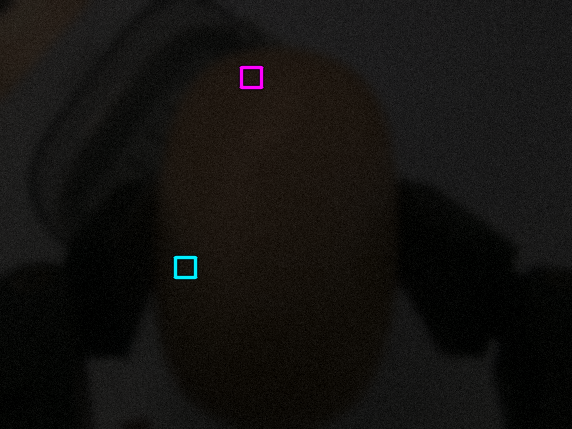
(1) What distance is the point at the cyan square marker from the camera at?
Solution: I'd estimate 8.4 cm.
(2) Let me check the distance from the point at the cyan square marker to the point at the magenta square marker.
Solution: They're about 4.7 cm apart.
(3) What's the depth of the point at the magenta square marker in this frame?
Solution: I'd estimate 9.1 cm.
